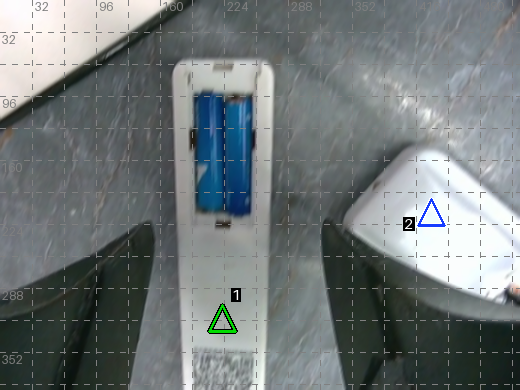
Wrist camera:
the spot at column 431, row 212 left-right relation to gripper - Right
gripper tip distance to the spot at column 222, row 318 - 0.047 meters
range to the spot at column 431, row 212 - 0.137 meters
